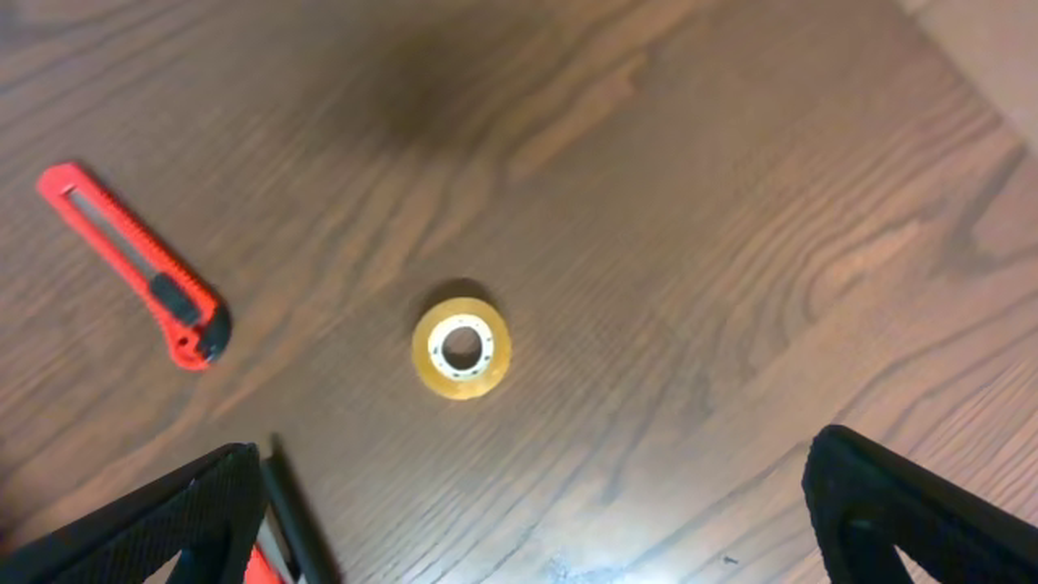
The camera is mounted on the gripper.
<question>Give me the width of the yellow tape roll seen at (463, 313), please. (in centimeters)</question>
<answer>About 5.4 cm.</answer>
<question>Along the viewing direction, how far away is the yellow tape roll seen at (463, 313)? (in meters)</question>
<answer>About 0.293 m.</answer>
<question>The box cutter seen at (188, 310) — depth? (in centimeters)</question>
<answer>About 29.5 cm.</answer>
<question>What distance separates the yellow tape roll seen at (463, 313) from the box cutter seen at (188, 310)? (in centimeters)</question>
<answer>About 15.5 cm.</answer>
